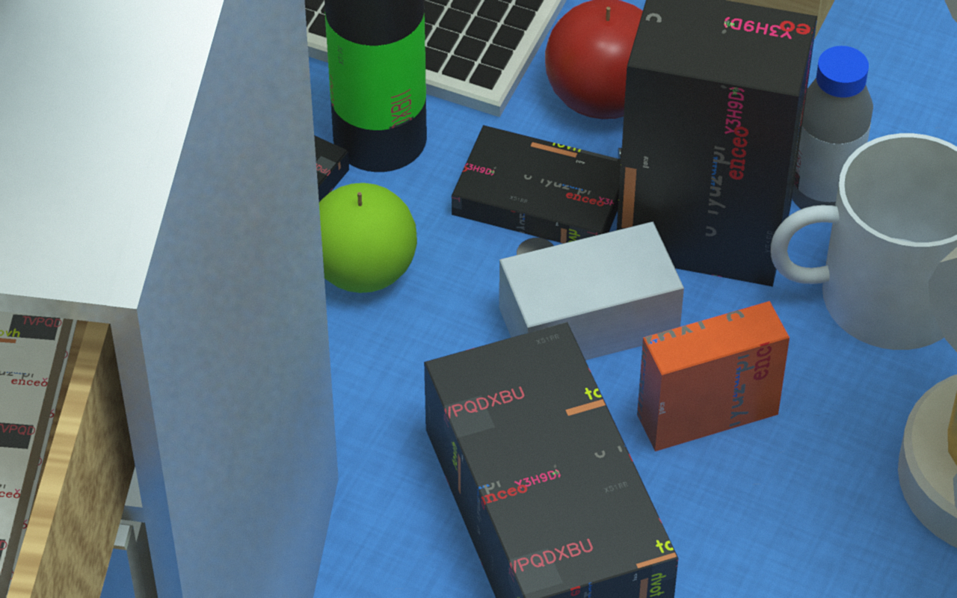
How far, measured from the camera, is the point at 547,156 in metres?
1.69

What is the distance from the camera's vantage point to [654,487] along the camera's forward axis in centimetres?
155.8

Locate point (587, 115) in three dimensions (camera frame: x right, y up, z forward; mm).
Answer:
(69, 116, 1716)

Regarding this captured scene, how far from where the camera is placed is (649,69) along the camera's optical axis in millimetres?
1528

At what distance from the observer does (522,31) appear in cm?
176.0

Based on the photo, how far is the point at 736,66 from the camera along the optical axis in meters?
1.53

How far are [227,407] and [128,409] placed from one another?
158 millimetres

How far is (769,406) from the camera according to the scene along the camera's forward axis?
157.9 cm

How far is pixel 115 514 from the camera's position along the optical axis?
3.466ft

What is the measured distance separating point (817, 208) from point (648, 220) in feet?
0.36

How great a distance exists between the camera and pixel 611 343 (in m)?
1.61

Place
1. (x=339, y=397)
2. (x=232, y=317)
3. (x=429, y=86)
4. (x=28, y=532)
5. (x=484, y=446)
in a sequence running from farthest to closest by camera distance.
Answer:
(x=429, y=86) > (x=339, y=397) > (x=484, y=446) > (x=232, y=317) > (x=28, y=532)

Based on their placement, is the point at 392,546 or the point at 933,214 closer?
the point at 392,546

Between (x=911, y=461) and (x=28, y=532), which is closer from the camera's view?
(x=28, y=532)

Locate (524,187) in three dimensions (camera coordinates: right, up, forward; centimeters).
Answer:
(2.8, 6.9, 167.3)

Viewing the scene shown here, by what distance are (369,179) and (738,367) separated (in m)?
0.30

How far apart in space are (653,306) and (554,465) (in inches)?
5.96
